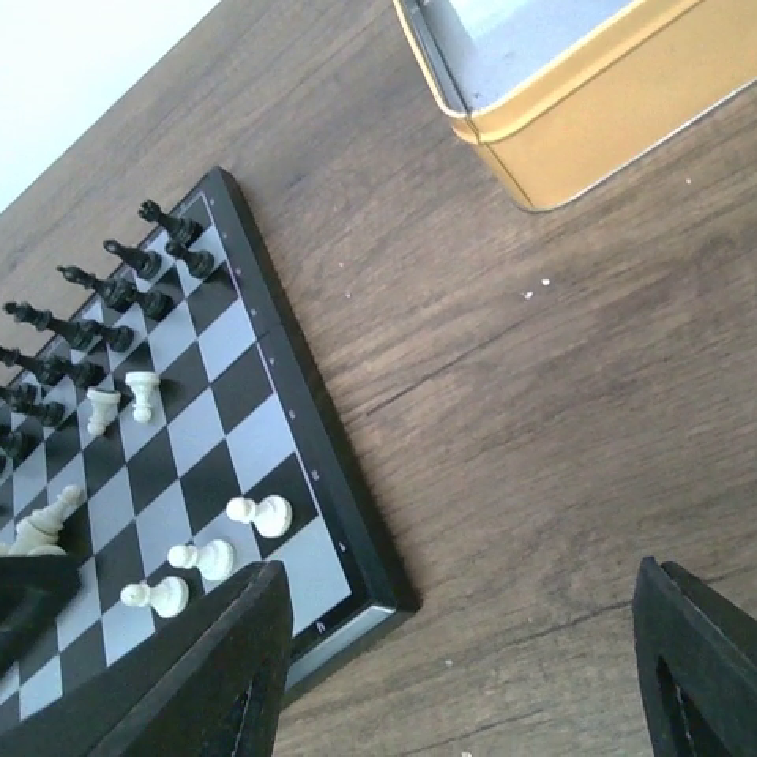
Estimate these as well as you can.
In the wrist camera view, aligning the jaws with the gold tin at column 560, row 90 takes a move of 31 mm right and 72 mm up.
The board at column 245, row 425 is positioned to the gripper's left.
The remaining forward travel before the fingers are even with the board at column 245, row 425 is 162 mm.
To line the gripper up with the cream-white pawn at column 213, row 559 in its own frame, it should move 97 mm left and 95 mm down.
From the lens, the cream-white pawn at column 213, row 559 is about 241 mm away.
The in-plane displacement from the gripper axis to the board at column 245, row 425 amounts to 94 mm left and 61 mm down.
